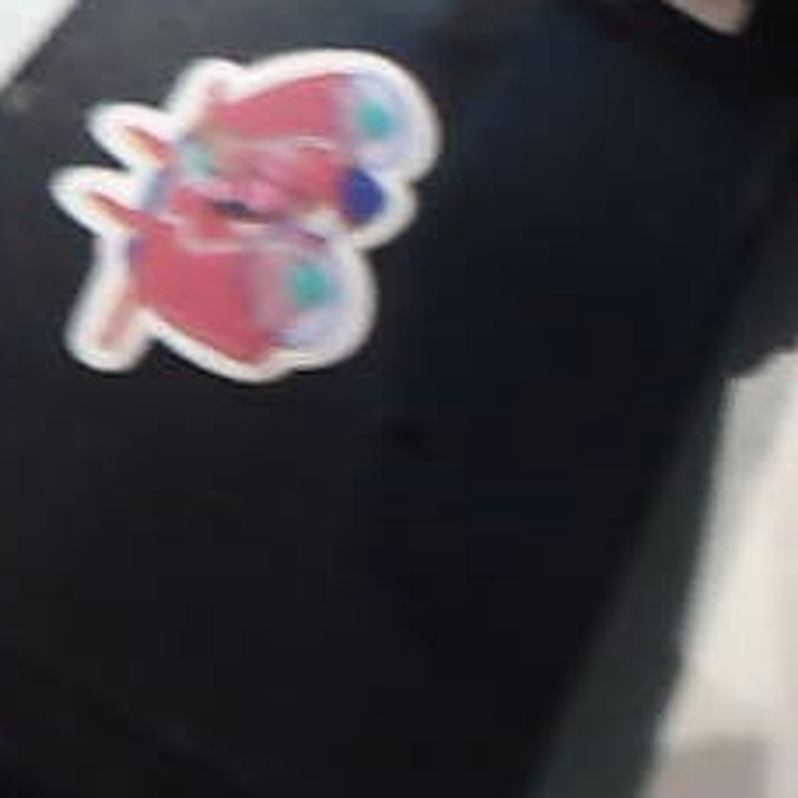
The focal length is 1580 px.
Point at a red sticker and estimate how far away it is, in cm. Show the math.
Position in the image: (243, 211)
Opposite edges: (90, 236), (414, 204)
Size in pixels = √((414 − 90)² + (236 − 204)²) = 326 px
Physical size ≈ 3.4 cm
Distance = focal length × physical size ÷ size in pixels = 1580 × 3.4 ÷ 326 = 16.5 cm
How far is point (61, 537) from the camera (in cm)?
14.0
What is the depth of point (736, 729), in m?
0.192
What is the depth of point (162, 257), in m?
0.157
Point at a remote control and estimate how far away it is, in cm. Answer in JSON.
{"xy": [341, 414], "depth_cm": 15.5}
